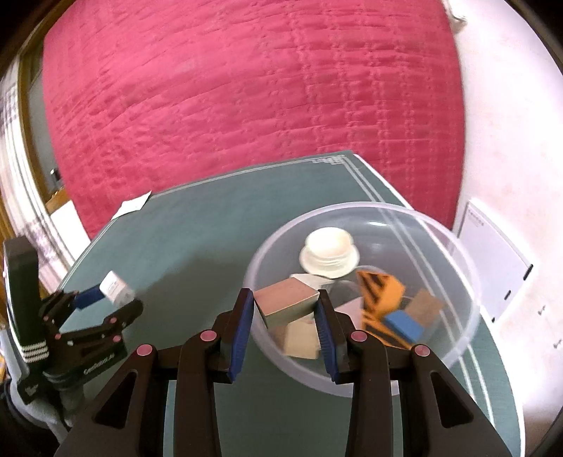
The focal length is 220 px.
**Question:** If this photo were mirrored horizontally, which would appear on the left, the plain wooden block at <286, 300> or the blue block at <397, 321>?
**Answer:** The blue block

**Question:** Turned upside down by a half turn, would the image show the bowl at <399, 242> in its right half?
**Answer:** No

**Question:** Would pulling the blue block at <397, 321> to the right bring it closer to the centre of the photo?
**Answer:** No

